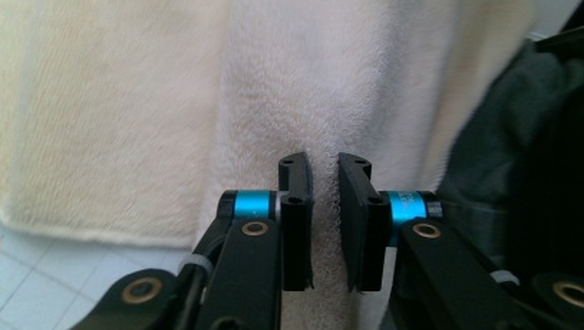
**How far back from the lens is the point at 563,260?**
185 millimetres.

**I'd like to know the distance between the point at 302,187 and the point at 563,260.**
194 millimetres.

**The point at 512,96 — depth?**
256 millimetres.

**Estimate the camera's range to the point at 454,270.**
58 millimetres.

